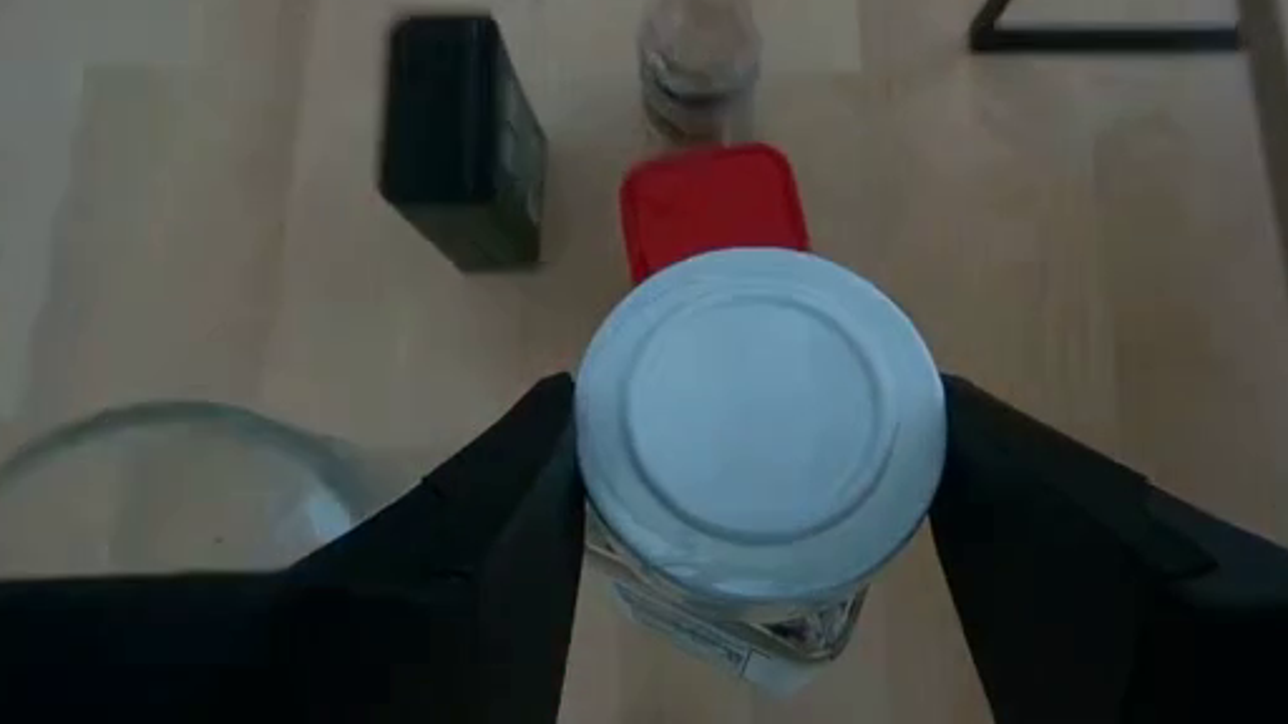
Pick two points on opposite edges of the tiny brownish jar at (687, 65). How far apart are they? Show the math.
Actual size: about 3.8 cm
Edges: (640, 65), (758, 65)
Size in pixels = 758 - 640 = 118 px
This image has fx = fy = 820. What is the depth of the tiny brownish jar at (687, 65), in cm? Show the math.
Distance = focal length * actual size / size in pixels = 820 * 3.8 / 118 = 26.4 cm
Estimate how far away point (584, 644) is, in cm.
26.8
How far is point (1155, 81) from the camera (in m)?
0.319
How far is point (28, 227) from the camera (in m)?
0.302
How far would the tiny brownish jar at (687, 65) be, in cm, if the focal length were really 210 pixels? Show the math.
Distance = focal length * actual size / size in pixels = 210 * 3.8 / 118 = 6.8 cm
